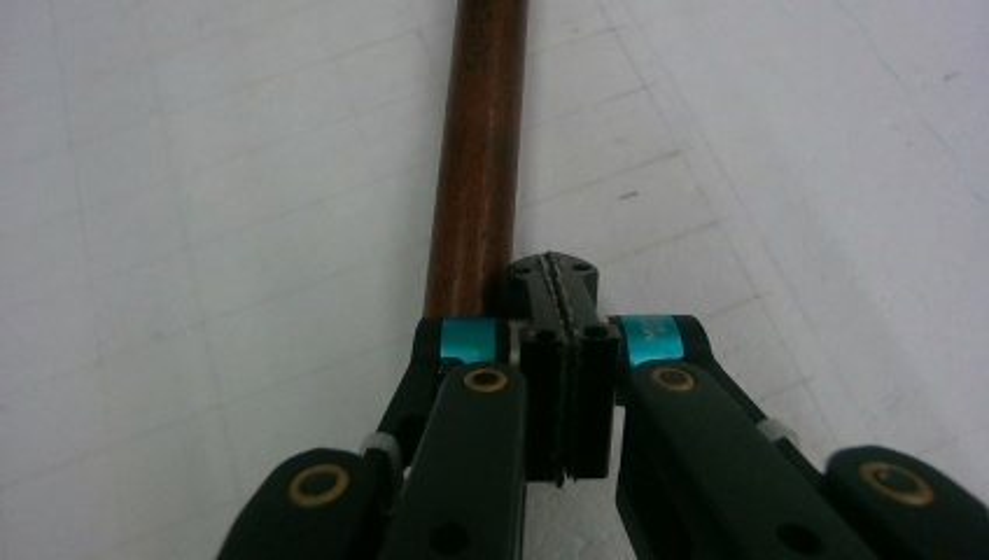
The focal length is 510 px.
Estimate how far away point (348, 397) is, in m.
0.109
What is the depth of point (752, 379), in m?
0.107
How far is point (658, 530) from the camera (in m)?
0.062
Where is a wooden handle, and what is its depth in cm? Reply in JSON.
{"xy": [479, 159], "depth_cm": 9.1}
